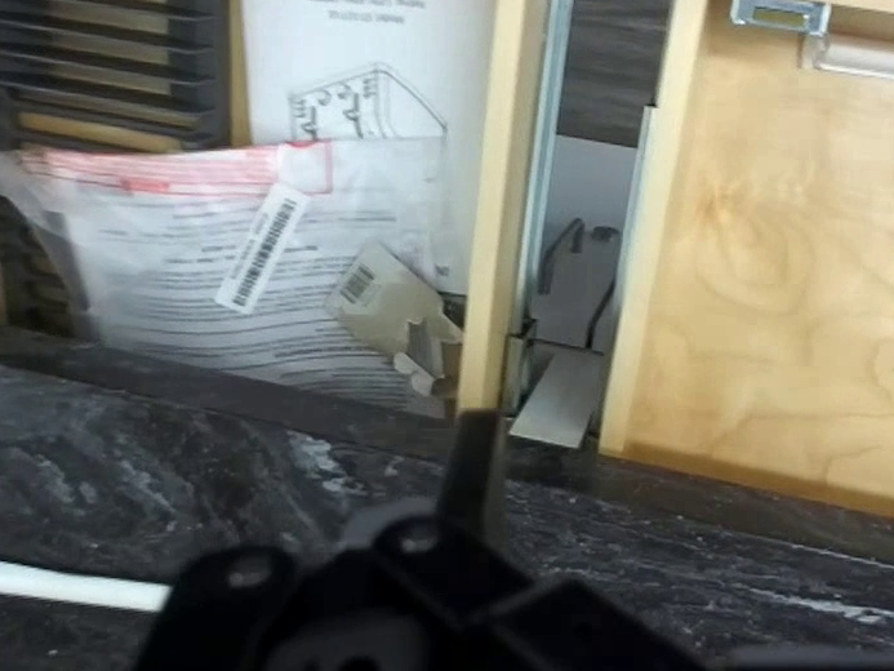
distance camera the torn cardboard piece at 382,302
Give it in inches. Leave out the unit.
22
